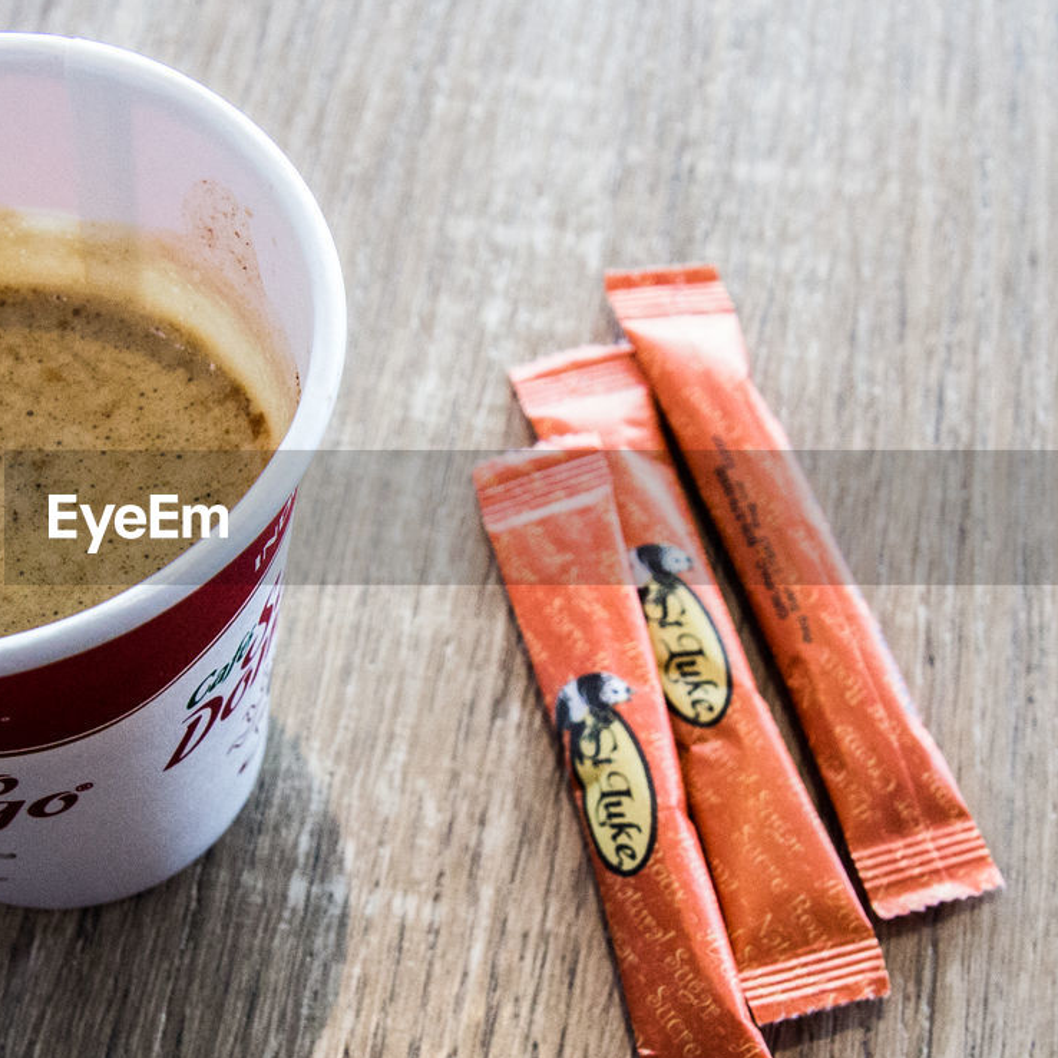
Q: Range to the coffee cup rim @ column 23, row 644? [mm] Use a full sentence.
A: The camera is separated from the coffee cup rim @ column 23, row 644 by 166 mm.
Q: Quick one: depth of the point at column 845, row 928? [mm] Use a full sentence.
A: In this image, the depth of the point at column 845, row 928 is roughly 231 mm.
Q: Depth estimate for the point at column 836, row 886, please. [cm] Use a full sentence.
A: The camera sees the point at column 836, row 886 at a depth of 23.2 cm.
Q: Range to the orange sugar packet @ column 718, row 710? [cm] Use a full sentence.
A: Measured from the camera, the orange sugar packet @ column 718, row 710 is 24.4 cm away.
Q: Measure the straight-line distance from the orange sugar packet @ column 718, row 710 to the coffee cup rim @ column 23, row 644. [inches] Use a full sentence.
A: A straight line from the orange sugar packet @ column 718, row 710 to the coffee cup rim @ column 23, row 644 would be 4.3 in long.
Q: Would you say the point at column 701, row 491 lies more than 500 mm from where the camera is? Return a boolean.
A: false
